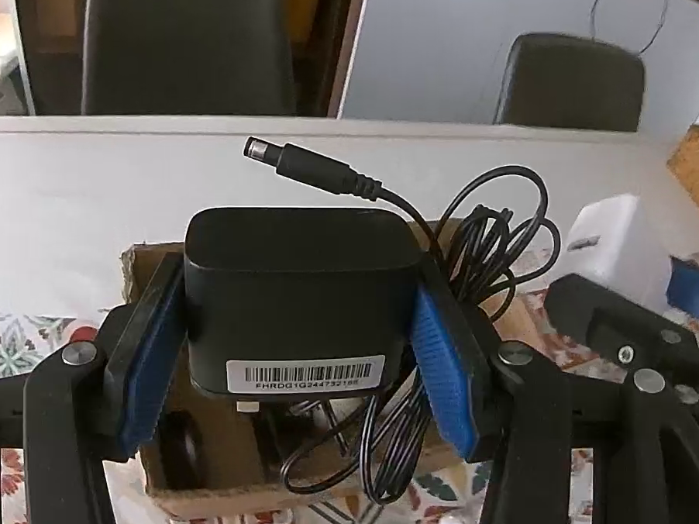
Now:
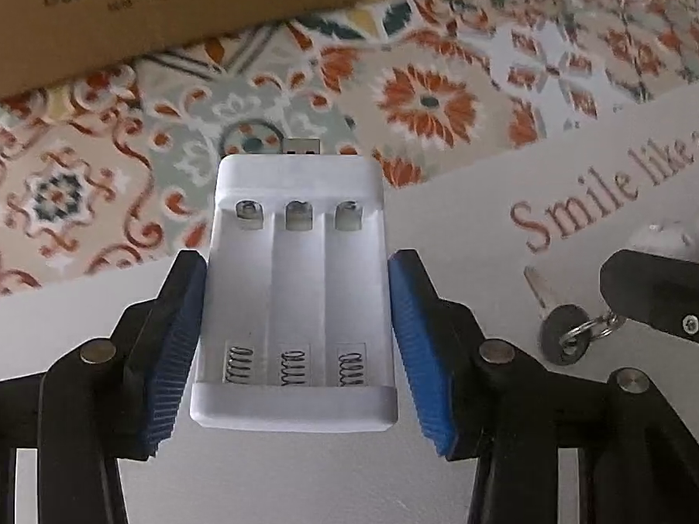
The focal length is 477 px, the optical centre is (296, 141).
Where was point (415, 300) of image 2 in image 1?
on the gripper
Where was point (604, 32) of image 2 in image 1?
hidden
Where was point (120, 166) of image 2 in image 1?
out of view
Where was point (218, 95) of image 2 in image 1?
out of view
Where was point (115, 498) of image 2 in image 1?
on the gripper
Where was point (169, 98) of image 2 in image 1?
out of view
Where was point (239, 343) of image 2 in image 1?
out of view
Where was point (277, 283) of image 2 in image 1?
out of view
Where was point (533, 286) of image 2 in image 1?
out of view
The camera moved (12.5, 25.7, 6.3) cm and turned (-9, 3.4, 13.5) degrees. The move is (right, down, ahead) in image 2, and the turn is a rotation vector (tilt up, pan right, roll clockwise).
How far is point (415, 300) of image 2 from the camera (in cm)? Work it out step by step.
Same point in image 1: it moves with the camera, so can't triangulate
Depth: about 10.0 cm
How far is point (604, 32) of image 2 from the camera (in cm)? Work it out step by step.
Same point in image 1: hidden, so can't triangulate
Depth: about 28.6 cm
